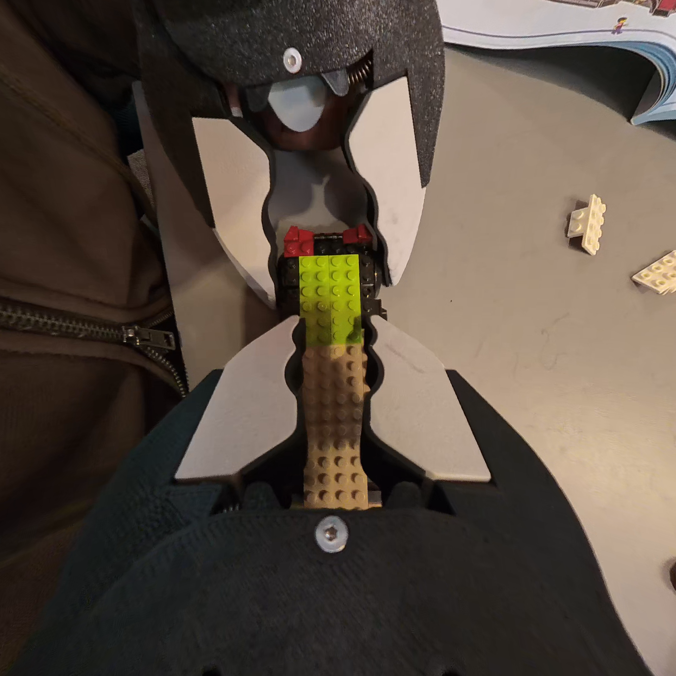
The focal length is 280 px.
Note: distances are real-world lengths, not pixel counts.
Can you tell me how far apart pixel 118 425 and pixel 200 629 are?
13.2cm

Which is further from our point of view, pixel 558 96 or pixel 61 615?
pixel 558 96

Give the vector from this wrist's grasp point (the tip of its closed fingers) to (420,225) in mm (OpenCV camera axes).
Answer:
(52, -62, 33)

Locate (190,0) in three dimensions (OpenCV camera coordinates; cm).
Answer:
(-4.3, -9.8, 8.2)

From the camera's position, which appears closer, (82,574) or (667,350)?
(82,574)

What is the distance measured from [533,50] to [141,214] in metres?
0.27

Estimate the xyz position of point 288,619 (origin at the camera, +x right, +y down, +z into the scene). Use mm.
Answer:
(-7, 40, 41)

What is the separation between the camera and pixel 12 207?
109mm

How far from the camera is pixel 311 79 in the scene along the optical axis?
111 mm

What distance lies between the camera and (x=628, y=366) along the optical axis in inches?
6.57

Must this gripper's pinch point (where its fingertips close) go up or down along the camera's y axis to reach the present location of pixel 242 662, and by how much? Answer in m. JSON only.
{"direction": "down", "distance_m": 0.051}

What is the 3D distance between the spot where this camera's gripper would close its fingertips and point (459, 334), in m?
0.08

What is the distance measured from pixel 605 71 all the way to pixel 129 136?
0.32 meters

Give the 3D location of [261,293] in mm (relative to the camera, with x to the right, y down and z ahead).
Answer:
(-42, -25, 155)

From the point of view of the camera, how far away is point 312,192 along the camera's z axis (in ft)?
0.59

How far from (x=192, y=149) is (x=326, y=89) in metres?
0.06

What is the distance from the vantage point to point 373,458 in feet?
0.24

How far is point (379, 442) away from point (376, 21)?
12.7 cm

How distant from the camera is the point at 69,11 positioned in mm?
148

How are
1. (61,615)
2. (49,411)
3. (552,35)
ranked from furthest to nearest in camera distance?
(552,35), (49,411), (61,615)

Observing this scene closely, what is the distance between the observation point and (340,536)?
0.167 feet

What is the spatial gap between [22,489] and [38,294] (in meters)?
0.07

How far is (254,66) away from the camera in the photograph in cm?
9.2

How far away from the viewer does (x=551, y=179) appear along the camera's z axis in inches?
7.00

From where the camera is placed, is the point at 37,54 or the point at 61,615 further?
the point at 37,54

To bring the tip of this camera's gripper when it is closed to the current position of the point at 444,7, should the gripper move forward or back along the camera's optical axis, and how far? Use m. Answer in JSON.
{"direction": "forward", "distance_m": 0.041}

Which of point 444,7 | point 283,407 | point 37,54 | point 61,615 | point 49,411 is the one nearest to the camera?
point 61,615
